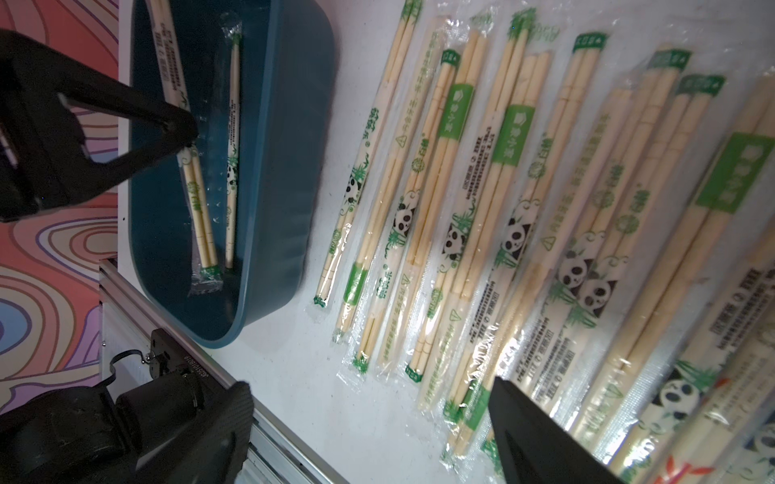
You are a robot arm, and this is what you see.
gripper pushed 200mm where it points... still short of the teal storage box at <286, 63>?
nope
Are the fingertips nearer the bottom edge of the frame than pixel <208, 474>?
nope
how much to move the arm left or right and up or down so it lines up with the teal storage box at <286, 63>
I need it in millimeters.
left by 51 and up by 103
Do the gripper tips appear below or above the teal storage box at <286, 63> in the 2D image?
below
